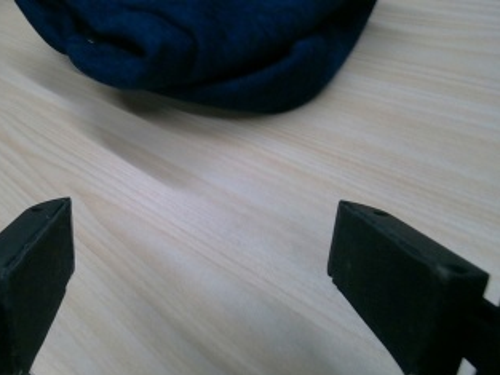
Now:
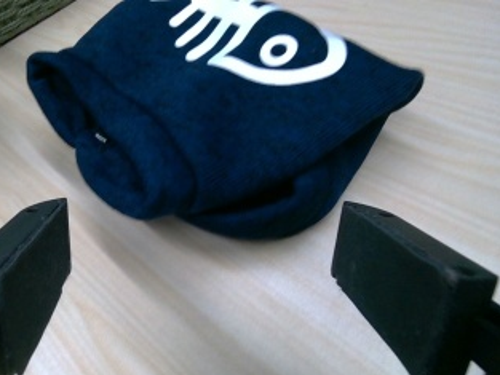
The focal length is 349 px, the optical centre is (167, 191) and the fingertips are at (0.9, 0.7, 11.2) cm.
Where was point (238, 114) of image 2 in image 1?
out of view
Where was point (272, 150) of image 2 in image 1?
[269, 15]
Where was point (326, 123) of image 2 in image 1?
out of view
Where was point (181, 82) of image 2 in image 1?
out of view
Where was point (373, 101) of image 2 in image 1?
out of view
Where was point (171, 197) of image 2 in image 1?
[172, 51]
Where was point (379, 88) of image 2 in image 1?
out of view
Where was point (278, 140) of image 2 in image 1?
[273, 8]
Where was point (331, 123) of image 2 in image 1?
out of view
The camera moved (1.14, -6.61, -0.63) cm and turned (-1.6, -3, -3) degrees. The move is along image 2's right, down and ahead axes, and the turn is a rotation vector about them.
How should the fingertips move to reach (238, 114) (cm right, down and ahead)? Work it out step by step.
Same point in image 1: out of view, so can't triangulate
Depth by eye ≈ 17.9 cm
Right of the camera = (x − centre x) × depth ÷ focal length = (238 − 167) × 17.9 ÷ 349 = 3.6 cm
Down from the camera = (y − centre y) × depth ÷ focal length = (114 − 191) × 17.9 ÷ 349 = -3.9 cm
Offset = (right, down, depth) − fingertips = (3.6, -3.9, 17.9) − (0.9, 0.7, 11.2) = (2.7, -4.6, 6.7) cm
If I closed now, would that point be between the fingertips? no
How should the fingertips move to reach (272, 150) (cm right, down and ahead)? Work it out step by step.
Same point in image 1: (269, 15)
Lens distortion: small
Without the rotation = (269, 15) rotated by (1.6, 3, 3) degrees = (301, 6)
Disparity in y = 6 − 150 = -144 px
Pixels from centre = 6 − 191 = -185 px
Depth = (focal length × move down − pixels from centre × move ahead) ÷ disparity = (349 × (-6.61) − (-185) × (-0.63)) ÷ (-144) = (-2306.89 − 116.55) ÷ (-144) = -2423.44 ÷ (-144) = 16.8 cm
Right of the camera = (x − centre x) × depth ÷ focal length = (272 − 167) × 16.8 ÷ 349 = 5.1 cm
Down from the camera = (y − centre y) × depth ÷ focal length = (150 − 191) × 16.8 ÷ 349 = -2.0 cm
Offset = (right, down, depth) − fingertips = (5.1, -2.0, 16.8) − (0.9, 0.7, 11.2) = (4.2, -2.7, 5.6) cm
If I closed now, would that point be between the fingertips? no
